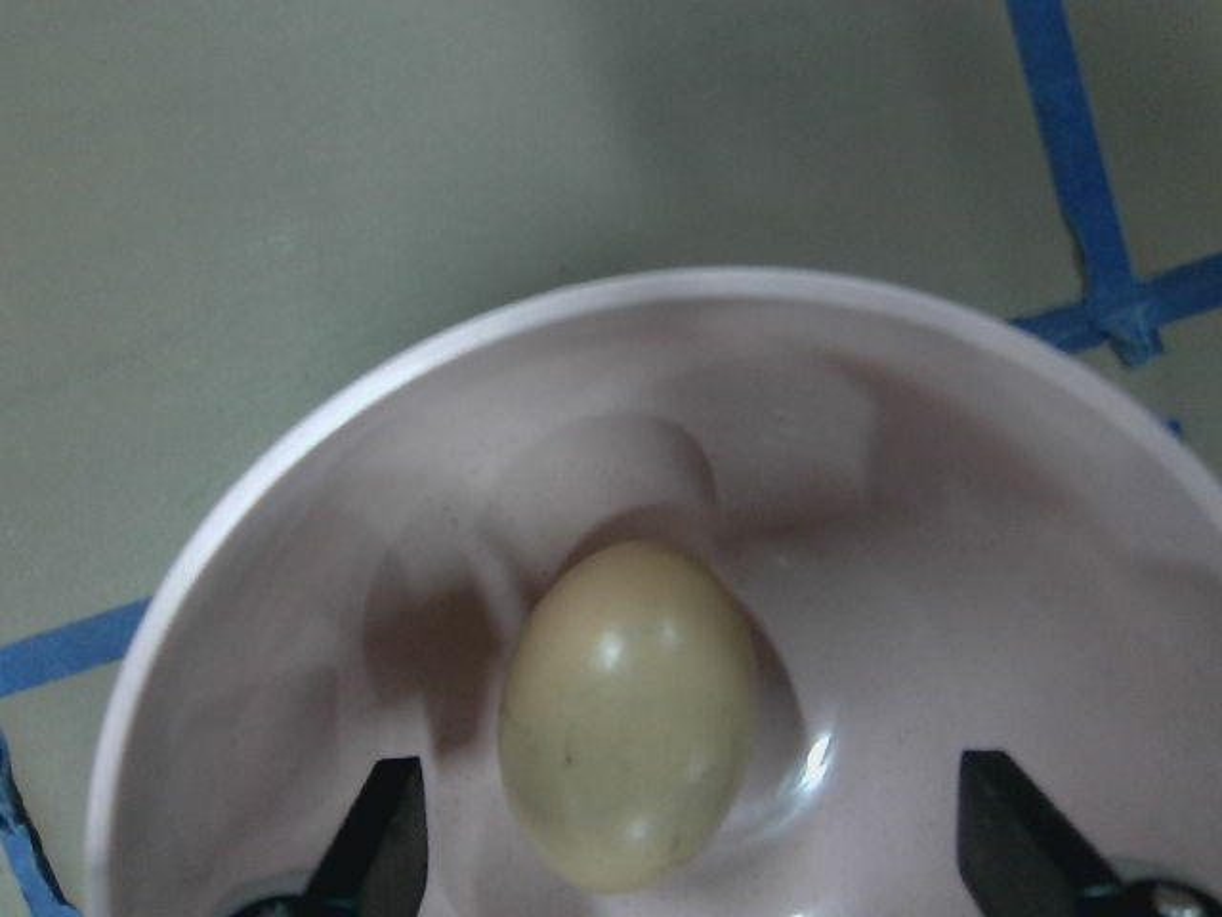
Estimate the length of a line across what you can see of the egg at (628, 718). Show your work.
Actual size ≈ 4.2 cm
Opposite edges: (508, 679), (749, 759)
Size in pixels = √((749 - 508)² + (759 - 679)²) = 254 px
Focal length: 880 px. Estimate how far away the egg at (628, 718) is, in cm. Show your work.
Depth = focal length · actual size / size in pixels = 880 · 4.2 / 254 = 14.6 cm
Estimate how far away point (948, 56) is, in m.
0.160
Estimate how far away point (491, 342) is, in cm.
15.6
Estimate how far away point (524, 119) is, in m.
0.161
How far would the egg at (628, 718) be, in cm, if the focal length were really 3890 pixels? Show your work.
Depth = focal length · actual size / size in pixels = 3890 · 4.2 / 254 = 64.3 cm
